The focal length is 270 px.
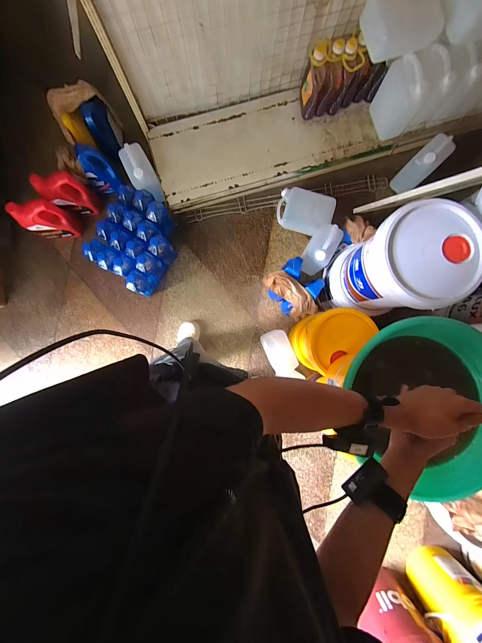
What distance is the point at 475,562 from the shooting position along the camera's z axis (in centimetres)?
144.2

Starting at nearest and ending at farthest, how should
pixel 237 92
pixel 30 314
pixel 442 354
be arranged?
pixel 442 354 → pixel 237 92 → pixel 30 314

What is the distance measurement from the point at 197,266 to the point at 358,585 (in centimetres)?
142.0

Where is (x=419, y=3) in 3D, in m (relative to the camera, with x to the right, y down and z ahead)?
(0.711, -1.264, 1.064)

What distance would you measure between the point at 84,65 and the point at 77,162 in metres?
0.625

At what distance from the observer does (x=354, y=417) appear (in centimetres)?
36.0

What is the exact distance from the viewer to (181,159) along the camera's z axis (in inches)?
54.44

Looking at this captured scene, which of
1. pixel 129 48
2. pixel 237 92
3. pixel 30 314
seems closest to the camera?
pixel 129 48

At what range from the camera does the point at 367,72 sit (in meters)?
1.232

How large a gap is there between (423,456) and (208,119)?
1684 mm

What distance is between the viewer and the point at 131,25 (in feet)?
3.171

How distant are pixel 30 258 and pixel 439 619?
286.6cm

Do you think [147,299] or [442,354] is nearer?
[442,354]

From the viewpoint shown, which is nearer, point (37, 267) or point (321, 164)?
point (321, 164)

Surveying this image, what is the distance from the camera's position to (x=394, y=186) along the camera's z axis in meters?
1.492

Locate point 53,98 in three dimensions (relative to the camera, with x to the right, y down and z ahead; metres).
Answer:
(-0.900, -1.069, 1.283)

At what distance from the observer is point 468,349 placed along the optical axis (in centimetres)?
62.8

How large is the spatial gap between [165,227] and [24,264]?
91.3cm

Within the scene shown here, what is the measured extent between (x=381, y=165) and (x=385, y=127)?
0.225 meters

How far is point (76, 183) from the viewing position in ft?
4.433

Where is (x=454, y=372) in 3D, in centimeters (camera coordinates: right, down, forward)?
(51.8, 12.4, 64.8)

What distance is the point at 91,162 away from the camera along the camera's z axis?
132.4 centimetres

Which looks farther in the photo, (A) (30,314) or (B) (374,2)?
(A) (30,314)
